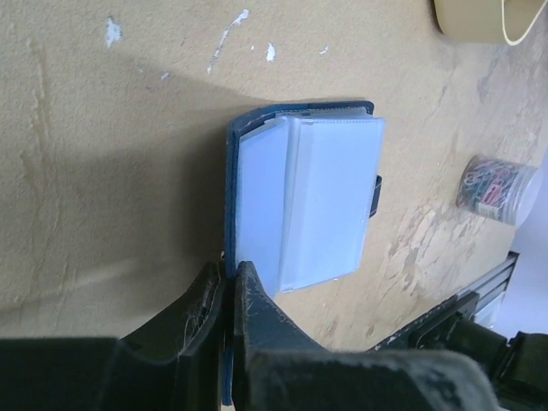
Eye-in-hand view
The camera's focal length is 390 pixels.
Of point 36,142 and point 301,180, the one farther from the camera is point 301,180.
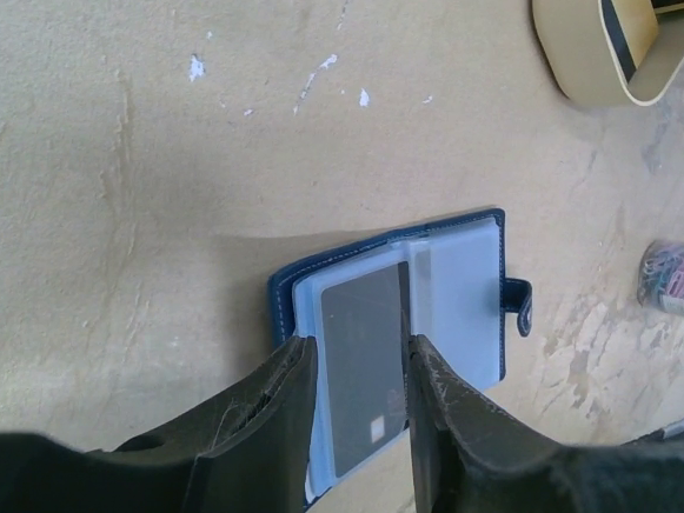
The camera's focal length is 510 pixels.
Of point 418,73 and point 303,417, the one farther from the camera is point 418,73.
